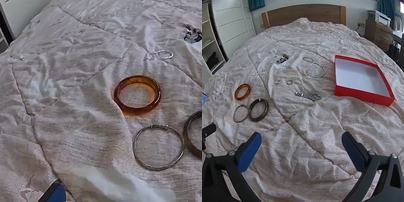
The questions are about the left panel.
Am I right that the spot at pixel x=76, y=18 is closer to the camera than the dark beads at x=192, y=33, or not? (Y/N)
N
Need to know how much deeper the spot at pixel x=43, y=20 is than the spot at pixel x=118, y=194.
25.8 inches
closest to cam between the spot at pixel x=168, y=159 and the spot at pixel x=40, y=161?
the spot at pixel x=168, y=159
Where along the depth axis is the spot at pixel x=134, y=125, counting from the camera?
10.1 inches
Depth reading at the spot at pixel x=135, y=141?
9.5 inches
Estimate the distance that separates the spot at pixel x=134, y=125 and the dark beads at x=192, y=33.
11.8 inches
